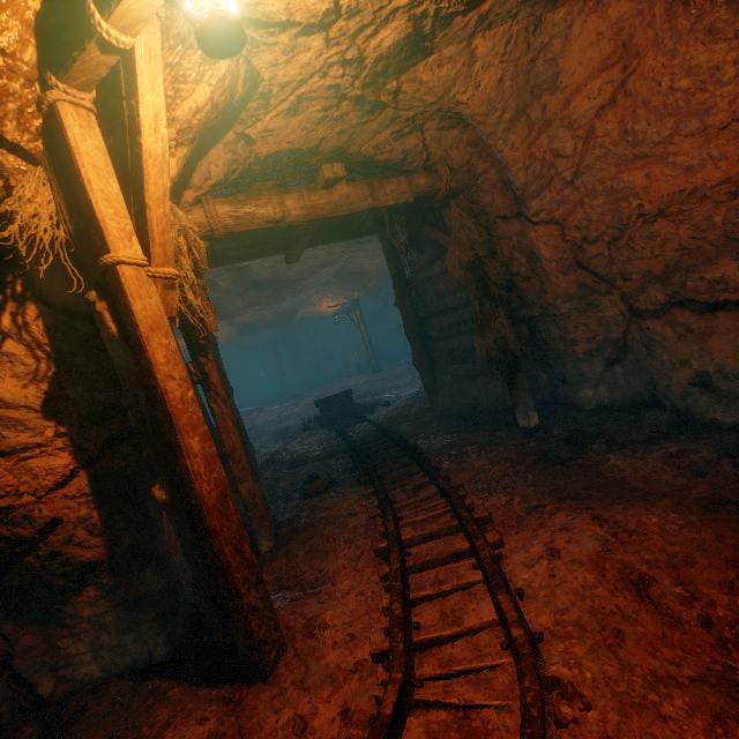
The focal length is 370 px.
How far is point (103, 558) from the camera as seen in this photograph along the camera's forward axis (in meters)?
2.98

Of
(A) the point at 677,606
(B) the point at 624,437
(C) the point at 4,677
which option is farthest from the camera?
(B) the point at 624,437

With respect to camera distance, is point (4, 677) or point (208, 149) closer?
point (4, 677)

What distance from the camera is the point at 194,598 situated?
3828 mm

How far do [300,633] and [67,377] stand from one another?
8.65 feet

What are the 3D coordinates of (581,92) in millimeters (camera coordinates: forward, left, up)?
(3961, -2271, 2965)

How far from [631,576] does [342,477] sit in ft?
14.9

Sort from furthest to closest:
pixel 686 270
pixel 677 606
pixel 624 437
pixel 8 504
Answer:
pixel 624 437 → pixel 686 270 → pixel 8 504 → pixel 677 606

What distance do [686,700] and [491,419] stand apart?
5149mm

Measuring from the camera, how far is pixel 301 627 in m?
2.84

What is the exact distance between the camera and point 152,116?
7.46 ft

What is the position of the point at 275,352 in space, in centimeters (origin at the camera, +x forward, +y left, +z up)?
(2970, 757, 135)

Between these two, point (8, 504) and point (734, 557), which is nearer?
point (734, 557)

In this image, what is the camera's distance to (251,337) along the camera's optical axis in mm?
28453

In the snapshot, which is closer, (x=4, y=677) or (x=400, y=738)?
(x=400, y=738)

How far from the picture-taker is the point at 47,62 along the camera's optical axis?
2207 mm

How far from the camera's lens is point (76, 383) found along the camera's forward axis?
2.86 metres

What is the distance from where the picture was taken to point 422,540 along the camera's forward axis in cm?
360

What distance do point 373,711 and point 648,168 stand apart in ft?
16.5

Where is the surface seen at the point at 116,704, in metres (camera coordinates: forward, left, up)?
(2.83, 1.94, -2.57)

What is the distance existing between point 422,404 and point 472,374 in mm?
2390

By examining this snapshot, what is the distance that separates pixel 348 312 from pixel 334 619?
20.4 m

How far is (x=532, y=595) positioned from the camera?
2420mm
